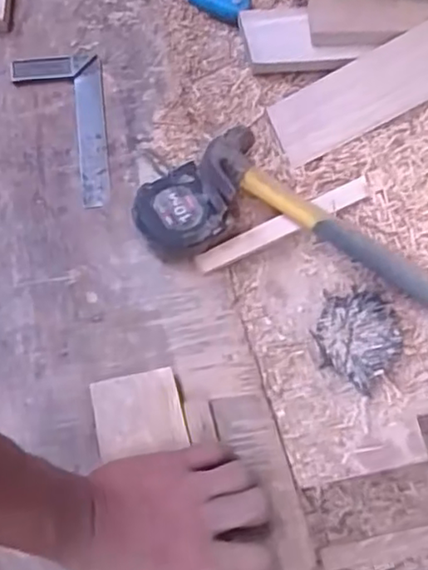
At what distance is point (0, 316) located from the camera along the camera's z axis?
56.0 centimetres

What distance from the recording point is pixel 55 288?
58.0 centimetres

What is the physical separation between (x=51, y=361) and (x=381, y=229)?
34.6cm

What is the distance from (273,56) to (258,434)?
39.5cm

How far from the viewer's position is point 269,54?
0.654 m

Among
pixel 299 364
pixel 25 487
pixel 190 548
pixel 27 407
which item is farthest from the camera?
pixel 299 364

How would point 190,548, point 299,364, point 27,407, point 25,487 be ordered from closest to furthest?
1. point 25,487
2. point 190,548
3. point 27,407
4. point 299,364

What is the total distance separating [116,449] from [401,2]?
539mm

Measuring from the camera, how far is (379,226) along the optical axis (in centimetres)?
62.3

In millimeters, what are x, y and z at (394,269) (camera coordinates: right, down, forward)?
(165, -17, 580)

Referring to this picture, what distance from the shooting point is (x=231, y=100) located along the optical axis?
0.669 metres

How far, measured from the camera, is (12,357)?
0.553 m

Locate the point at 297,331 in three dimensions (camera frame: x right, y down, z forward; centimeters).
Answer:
(7.9, 4.1, 60.6)

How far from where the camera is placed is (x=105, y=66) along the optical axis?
2.158ft

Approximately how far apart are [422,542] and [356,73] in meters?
0.447

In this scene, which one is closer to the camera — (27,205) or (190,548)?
(190,548)

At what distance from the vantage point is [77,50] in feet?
2.180

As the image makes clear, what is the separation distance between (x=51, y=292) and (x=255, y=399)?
8.40 inches

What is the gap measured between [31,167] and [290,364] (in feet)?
1.070

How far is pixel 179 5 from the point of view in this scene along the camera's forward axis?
0.693 metres

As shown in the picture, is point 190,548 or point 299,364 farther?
point 299,364

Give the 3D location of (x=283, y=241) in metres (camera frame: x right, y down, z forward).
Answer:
(0.070, -0.047, 0.630)

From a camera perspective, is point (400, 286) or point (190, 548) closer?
point (190, 548)
